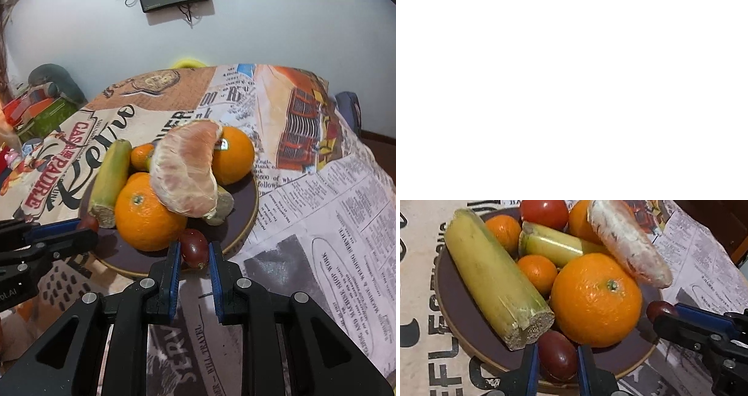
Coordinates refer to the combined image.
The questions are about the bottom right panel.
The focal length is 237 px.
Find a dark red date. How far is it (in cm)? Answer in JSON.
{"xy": [557, 360], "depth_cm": 11.7}
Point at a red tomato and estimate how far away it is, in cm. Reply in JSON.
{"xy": [544, 209], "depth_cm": 20.5}
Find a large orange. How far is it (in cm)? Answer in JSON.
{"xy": [596, 299], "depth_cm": 13.9}
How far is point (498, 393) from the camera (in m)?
0.078
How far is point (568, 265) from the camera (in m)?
0.152
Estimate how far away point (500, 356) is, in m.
0.133
